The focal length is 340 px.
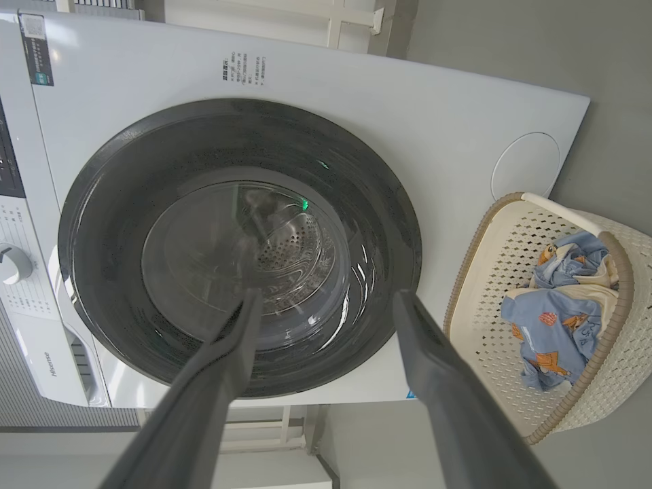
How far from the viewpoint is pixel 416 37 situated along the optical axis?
3.187ft

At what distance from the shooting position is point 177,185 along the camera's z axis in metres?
0.386

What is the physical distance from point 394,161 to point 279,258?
223 mm

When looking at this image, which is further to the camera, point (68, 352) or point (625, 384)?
point (68, 352)

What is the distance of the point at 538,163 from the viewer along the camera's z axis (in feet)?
1.538

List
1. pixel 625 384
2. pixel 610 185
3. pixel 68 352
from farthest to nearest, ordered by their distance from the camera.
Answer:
pixel 68 352
pixel 610 185
pixel 625 384

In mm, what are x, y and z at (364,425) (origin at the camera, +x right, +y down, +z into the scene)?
(138, 657, 1216)

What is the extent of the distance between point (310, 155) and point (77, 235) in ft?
0.939

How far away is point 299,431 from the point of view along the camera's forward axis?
1911mm

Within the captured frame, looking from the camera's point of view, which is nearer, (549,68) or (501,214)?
(501,214)

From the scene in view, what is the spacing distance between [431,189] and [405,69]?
15.5cm

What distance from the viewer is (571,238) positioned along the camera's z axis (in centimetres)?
44.1

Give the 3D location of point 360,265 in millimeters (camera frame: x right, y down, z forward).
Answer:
(47, 29, 466)

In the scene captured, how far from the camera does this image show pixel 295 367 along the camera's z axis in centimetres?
54.0

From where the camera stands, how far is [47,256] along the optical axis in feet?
1.404

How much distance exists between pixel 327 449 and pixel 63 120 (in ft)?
5.701

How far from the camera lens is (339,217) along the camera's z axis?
0.440m

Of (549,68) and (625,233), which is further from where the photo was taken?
(549,68)

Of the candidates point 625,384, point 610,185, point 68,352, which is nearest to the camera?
point 625,384

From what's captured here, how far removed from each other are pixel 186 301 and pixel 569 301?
0.512 meters

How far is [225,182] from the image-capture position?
0.403 metres

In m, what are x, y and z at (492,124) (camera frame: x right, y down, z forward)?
(0.213, -0.153, 0.431)

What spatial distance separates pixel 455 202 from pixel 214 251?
35.1cm
